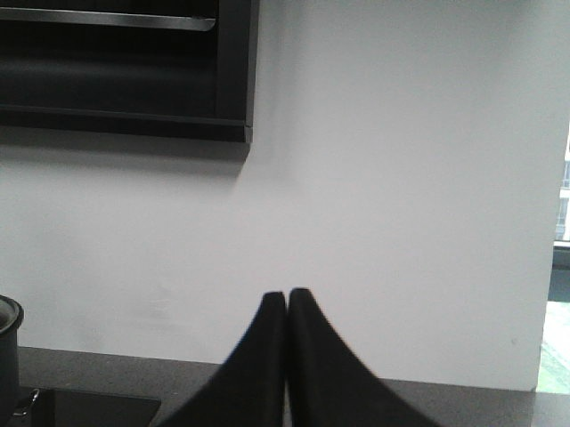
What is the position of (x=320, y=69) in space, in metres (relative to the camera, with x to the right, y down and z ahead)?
(0.041, -0.175, 0.569)

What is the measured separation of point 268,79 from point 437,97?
0.725ft

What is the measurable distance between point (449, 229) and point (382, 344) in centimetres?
18.7

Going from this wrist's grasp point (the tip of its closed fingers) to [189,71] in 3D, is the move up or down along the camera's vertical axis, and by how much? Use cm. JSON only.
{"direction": "up", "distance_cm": 19.4}

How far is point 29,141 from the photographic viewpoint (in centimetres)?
58.8

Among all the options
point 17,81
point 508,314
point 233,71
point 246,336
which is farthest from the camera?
point 508,314

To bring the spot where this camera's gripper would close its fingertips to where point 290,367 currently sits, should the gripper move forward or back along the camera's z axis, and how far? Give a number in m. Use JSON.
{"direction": "back", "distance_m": 0.021}

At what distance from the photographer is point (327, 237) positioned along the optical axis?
60.0cm

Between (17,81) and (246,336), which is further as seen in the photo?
(17,81)

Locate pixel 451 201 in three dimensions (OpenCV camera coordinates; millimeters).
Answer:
(220, -4, 590)

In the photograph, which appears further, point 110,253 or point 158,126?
point 110,253

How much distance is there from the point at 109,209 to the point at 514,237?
54.6cm

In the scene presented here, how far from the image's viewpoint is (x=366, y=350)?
24.28 inches

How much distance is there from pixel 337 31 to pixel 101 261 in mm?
439

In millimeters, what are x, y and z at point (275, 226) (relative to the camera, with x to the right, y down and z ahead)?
(-18, 30, 596)

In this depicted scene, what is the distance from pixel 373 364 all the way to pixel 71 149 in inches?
20.00

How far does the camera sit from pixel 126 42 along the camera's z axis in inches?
21.19

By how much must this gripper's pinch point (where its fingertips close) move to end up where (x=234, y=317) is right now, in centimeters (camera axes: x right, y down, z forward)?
(-7.5, 12.5, 48.9)

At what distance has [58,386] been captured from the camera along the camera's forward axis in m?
0.530

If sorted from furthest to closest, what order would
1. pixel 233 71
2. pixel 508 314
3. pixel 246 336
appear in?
1. pixel 508 314
2. pixel 233 71
3. pixel 246 336

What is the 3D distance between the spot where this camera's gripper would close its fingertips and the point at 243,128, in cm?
40.5

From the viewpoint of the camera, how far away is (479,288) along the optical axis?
1.980 ft

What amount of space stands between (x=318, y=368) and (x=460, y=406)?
55.4 cm

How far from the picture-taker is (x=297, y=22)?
0.561 meters

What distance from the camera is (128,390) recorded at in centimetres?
53.2

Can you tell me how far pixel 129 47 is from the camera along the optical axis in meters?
0.540

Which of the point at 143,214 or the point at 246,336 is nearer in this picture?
the point at 246,336
